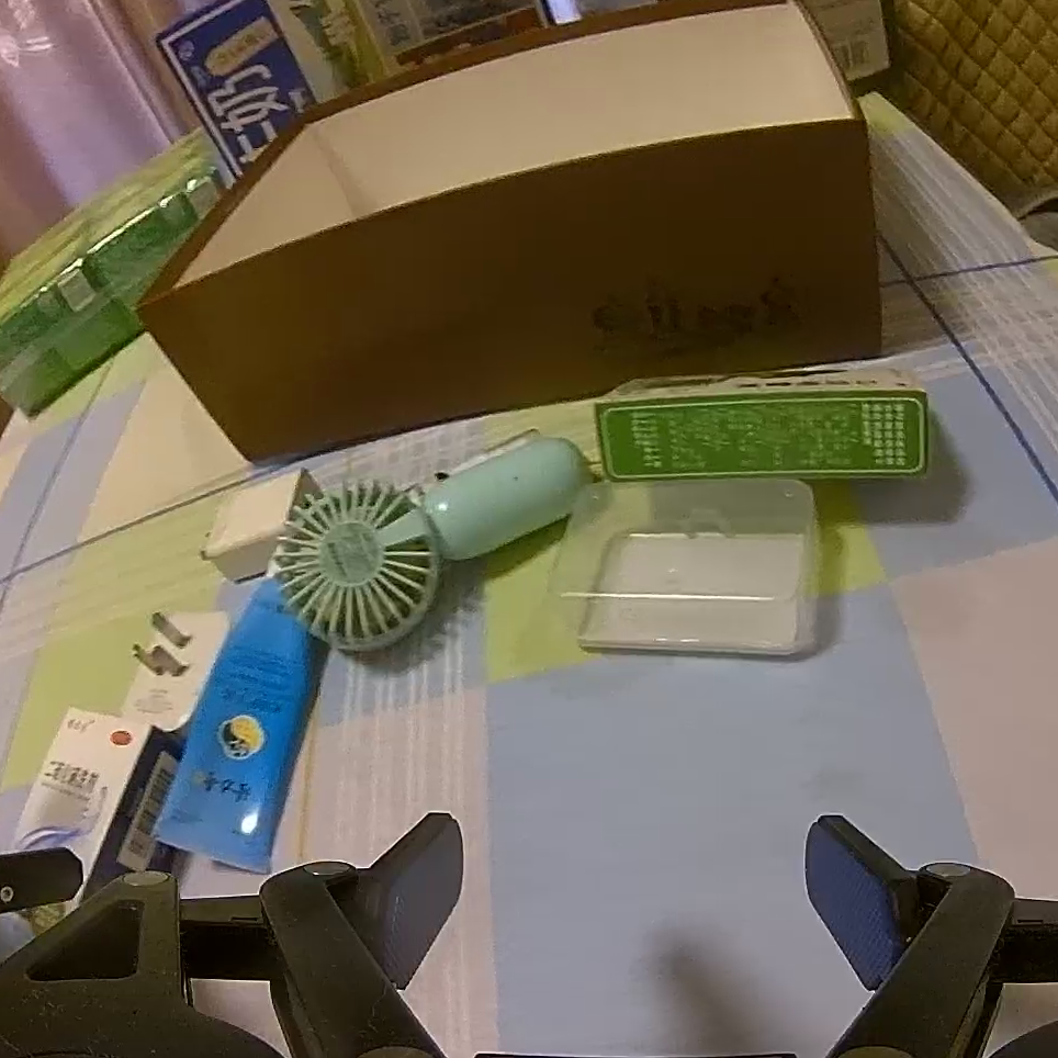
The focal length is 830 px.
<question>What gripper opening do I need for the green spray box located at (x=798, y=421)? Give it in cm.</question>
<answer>Approximately 3.5cm</answer>
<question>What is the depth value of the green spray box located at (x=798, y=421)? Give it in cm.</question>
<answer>Approximately 26.5cm</answer>
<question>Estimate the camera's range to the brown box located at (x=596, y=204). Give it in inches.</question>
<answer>Approximately 11.2in</answer>
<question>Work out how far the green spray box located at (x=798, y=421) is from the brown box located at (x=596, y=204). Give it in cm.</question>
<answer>Approximately 11.8cm</answer>
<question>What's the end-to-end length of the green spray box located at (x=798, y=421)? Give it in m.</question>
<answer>Approximately 0.115m</answer>
